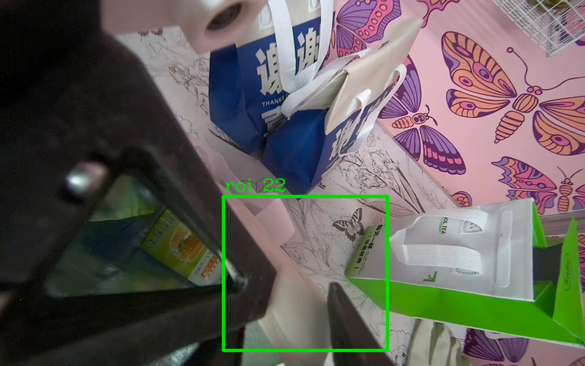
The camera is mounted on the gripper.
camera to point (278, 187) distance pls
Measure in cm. Roughly 43cm from the viewpoint.
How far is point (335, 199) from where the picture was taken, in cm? 47cm from the camera.
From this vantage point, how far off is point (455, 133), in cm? Depth: 53cm.
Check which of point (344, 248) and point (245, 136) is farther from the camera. Point (344, 248) is more distant.
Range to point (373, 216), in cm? That's 49cm.
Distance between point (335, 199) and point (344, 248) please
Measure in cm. I get 10cm.
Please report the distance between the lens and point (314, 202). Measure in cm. Approximately 45cm.
